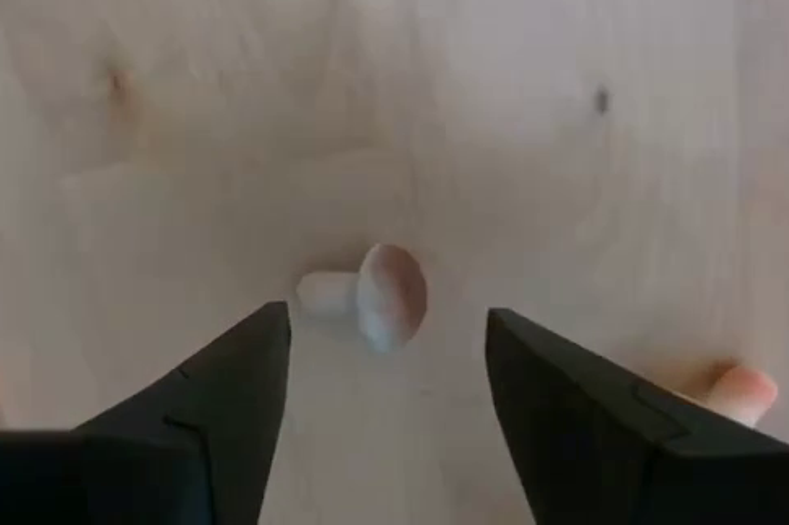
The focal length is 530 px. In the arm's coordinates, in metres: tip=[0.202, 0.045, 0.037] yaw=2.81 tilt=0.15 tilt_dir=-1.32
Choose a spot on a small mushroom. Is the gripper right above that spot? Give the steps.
Small mushroom: pixel (383, 291)
Where the gripper would land: (393, 287)
Offset right in the image ≈ -0.003 m
Offset up in the image ≈ -0.001 m
Image right, in the arm's axes = (cos(yaw), sin(yaw)) = (cos(2.81), sin(2.81)) = (-0.946, 0.326)
Image up, in the arm's axes = (-sin(yaw), cos(yaw)) = (-0.326, -0.946)
Move = offset right × image right + offset up × image up = -0.003 × (-0.946, 0.326) + (-0.001) × (-0.326, -0.946) = (0.003, 0.000) m
Target = tip + move = (0.202, 0.045) + (0.003, 0.000) = (0.205, 0.045) m
Distance to move = √(0.003² + 0.000²) = 0.003 m
Lined up (within 0.02 m)? 0.003 < 0.02, so yes
